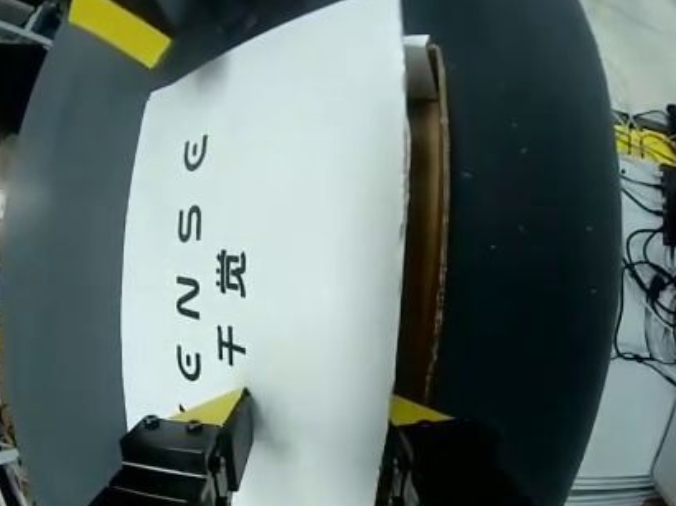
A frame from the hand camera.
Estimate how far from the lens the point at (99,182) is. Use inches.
I'd estimate 9.3 inches.

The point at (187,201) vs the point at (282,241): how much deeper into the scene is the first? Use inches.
The point at (187,201) is 0.9 inches farther back.

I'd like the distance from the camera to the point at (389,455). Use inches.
About 3.5 inches.

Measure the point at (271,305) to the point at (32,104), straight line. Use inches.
That's roughly 23.4 inches.

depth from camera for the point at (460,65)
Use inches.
Somewhere near 5.5 inches.

